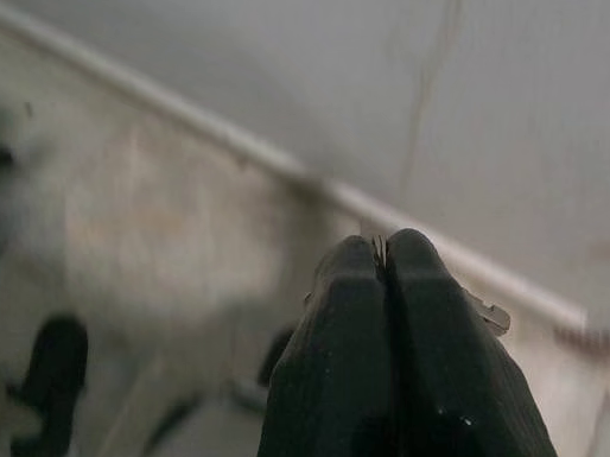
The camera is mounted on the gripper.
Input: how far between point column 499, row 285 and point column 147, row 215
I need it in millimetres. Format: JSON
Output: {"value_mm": 499}
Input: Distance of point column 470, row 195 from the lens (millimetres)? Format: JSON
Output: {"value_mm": 433}
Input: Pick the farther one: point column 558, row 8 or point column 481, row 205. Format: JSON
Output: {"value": "point column 481, row 205"}
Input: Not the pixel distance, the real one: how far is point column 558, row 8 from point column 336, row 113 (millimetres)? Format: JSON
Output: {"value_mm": 233}
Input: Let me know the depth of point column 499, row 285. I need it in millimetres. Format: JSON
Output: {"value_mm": 590}
